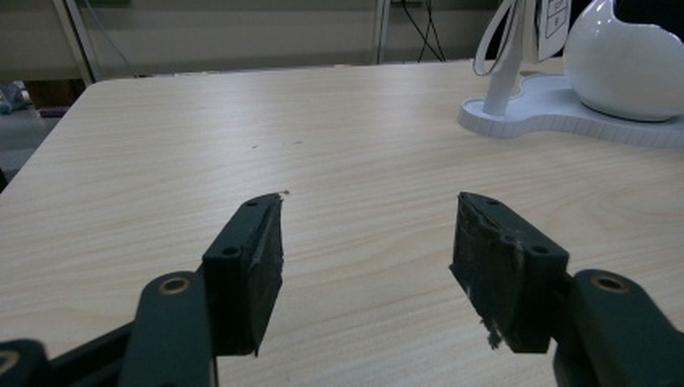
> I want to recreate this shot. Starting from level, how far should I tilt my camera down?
roughly 34°
